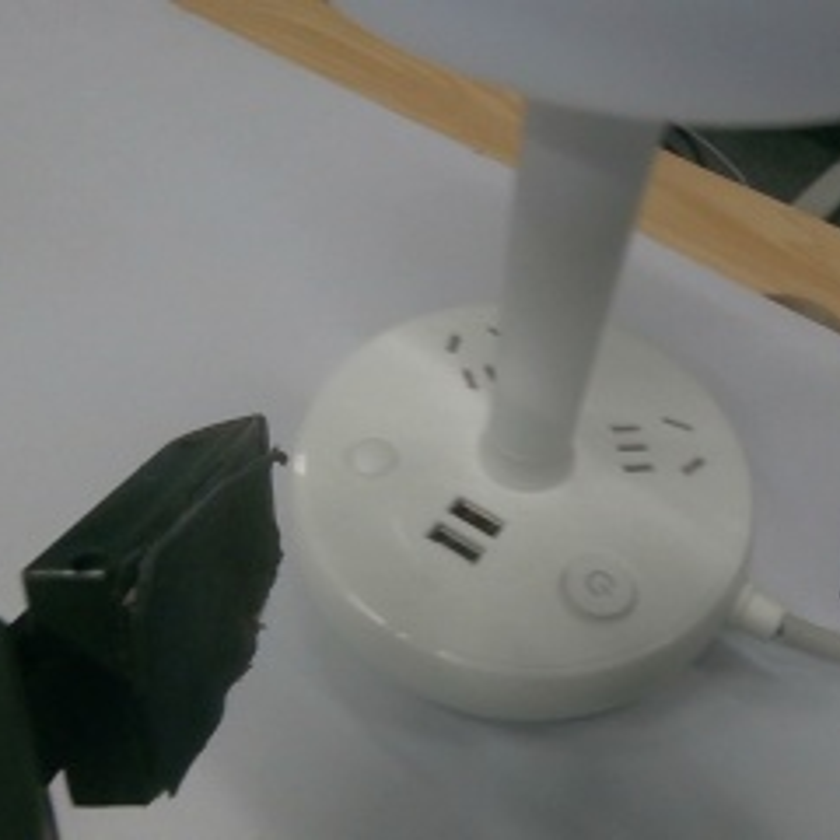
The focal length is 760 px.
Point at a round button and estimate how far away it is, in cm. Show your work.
Pixel: (596, 575)
Edges: (565, 588), (635, 588)
Apparent size = 635 − 565 = 70 px
Actual size ≈ 1.6 cm
Depth = focal length × actual size ÷ apparent size = 760 × 1.6 ÷ 70 = 17.4 cm
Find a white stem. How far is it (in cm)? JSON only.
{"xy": [586, 148], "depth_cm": 11.8}
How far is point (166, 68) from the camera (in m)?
0.361
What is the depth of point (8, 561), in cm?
19.3
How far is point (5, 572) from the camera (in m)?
0.191
